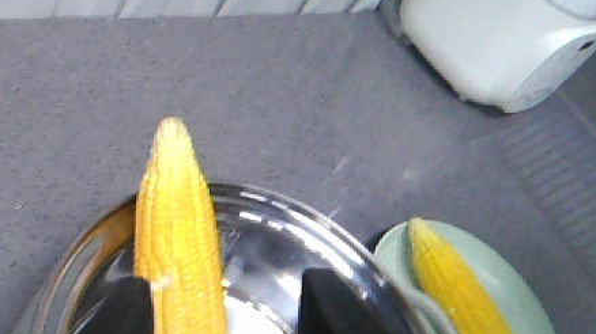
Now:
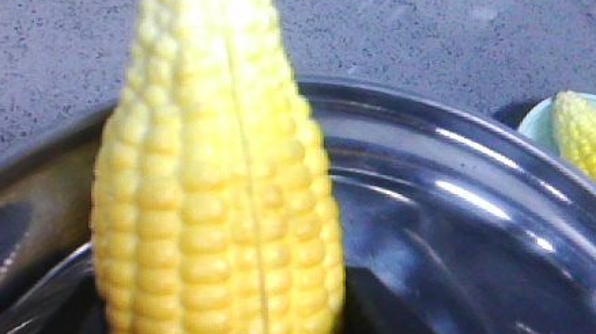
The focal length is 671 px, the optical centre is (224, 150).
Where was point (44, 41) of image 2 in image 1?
[121, 176]
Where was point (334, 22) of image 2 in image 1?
[282, 174]
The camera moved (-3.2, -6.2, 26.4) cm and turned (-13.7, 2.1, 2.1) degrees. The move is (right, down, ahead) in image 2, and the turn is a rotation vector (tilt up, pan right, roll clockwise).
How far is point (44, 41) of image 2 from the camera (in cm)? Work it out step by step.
Match in image 1: (121, 176)
Lens distortion: small
With the camera's turn undone = (121, 176) rotated by (13.7, -2.1, -2.1) degrees = (91, 18)
Shift in x = 91 − 44 = 47 px
Pixels from centre = 91 − 224 = -133 px
Depth = (focal length × move right − pixels from centre × move ahead) / shift = (671 × (-3.2) − (-133) × 26.4) / 47 = (-2147.2 − (-3511.2)) / 47 = 1364 / 47 = 29.0 cm
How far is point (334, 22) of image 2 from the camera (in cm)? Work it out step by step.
Match in image 1: (282, 174)
Lens distortion: small
With the camera's turn undone = (282, 174) rotated by (13.7, -2.1, -2.1) degrees = (256, 10)
Shift in x = 256 − 334 = -78 px
Pixels from centre = 256 − 224 = 32 px
Depth = (focal length × move right − pixels from centre × move ahead) / shift = (671 × (-3.2) − 32 × 26.4) / (-78) = (-2147.2 − 844.8) / (-78) = -2992 / (-78) = 38.4 cm
